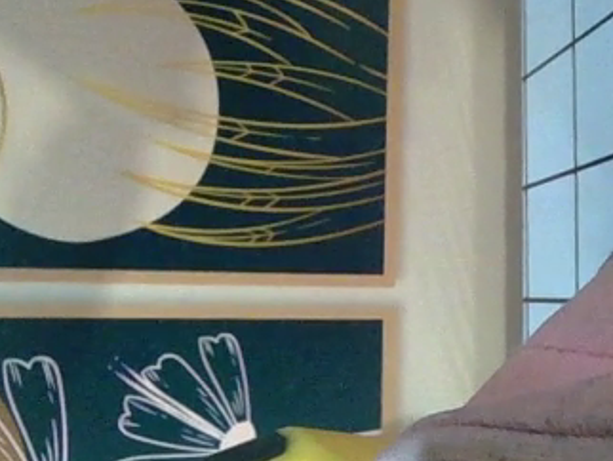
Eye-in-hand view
The spot at [497, 216] is at a depth of 734 millimetres.
The camera sees the spot at [278, 88] at a depth of 735 millimetres.
From where the picture was taken, the spot at [120, 387] is about 698 millimetres away.
Judging by eye, the spot at [244, 79] is 733 millimetres from the camera.
From where the picture was taken, the spot at [235, 25] is about 736 millimetres away.
